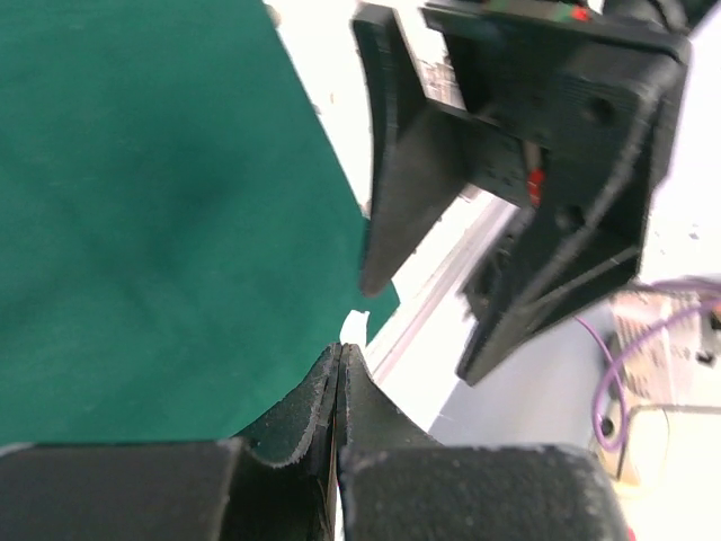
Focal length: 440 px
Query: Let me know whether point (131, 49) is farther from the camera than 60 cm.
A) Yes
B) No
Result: B
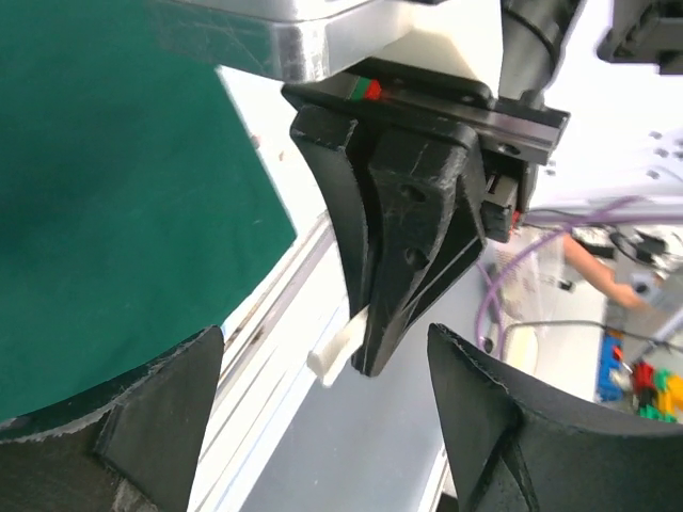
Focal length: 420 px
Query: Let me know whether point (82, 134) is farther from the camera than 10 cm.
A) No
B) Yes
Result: B
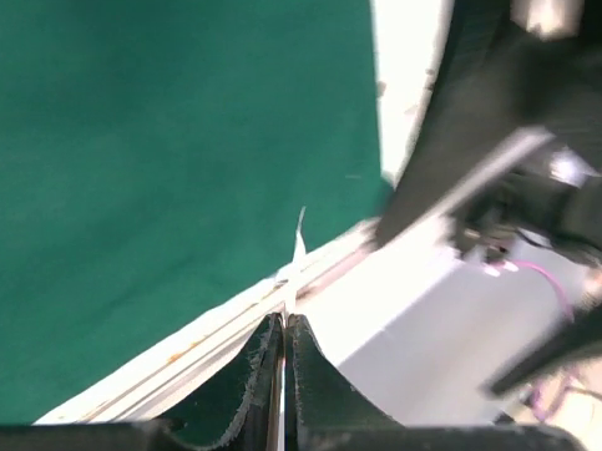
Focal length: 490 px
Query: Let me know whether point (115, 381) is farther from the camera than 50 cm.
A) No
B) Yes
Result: A
